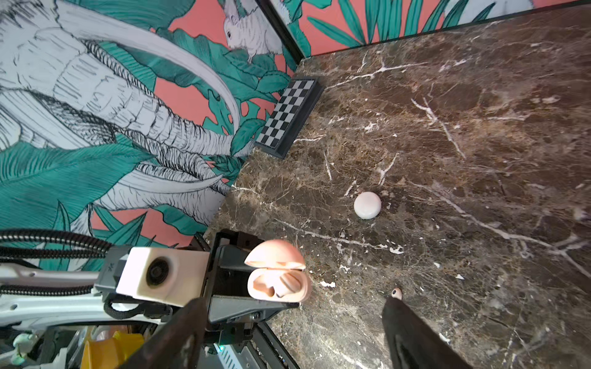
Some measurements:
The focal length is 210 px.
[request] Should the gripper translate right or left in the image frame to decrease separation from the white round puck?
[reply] right
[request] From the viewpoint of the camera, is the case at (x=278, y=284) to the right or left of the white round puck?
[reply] left
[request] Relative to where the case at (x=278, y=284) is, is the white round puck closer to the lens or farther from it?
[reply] farther
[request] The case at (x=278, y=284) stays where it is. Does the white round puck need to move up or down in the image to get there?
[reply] down
